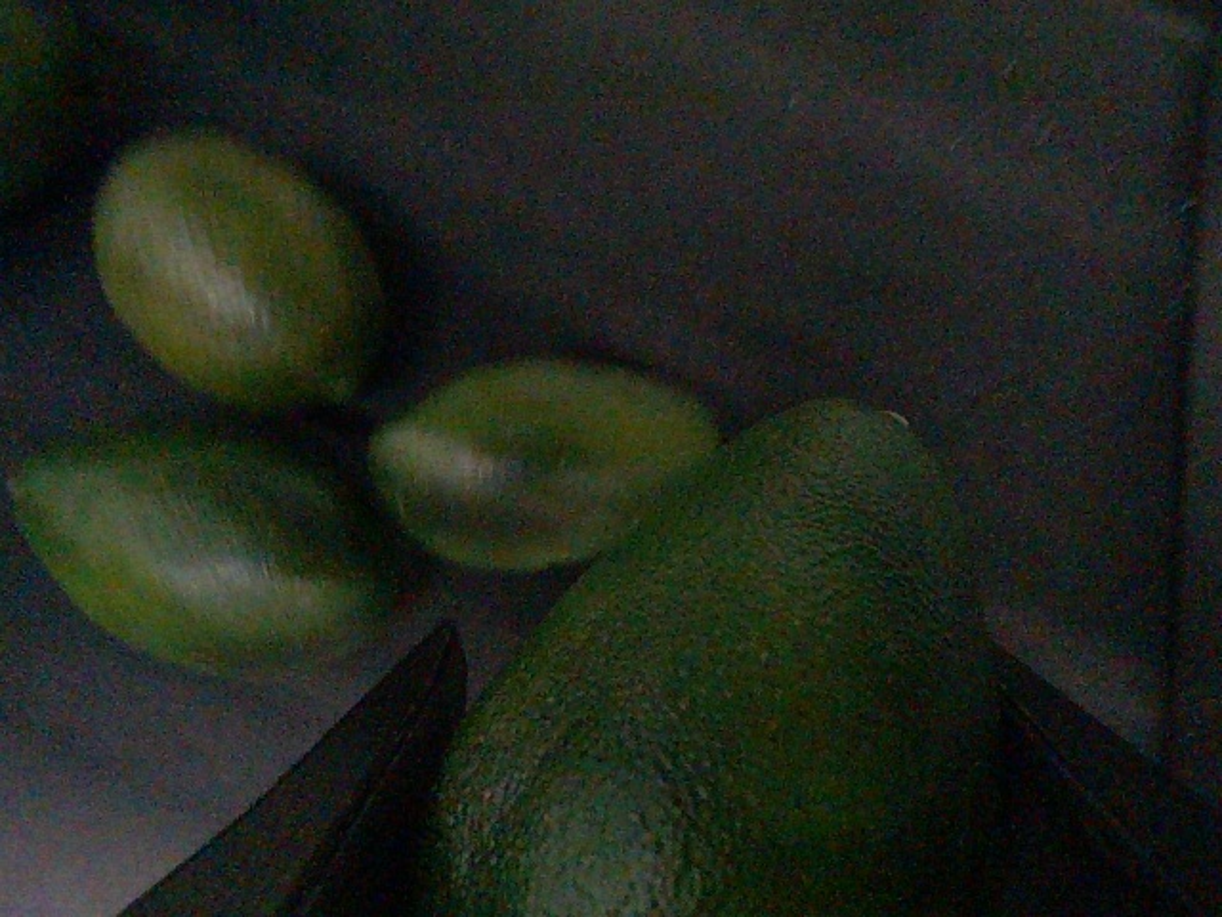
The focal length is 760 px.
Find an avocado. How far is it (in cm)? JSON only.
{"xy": [745, 725], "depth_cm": 6.3}
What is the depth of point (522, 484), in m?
0.186
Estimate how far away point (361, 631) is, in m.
0.182
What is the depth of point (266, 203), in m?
0.193
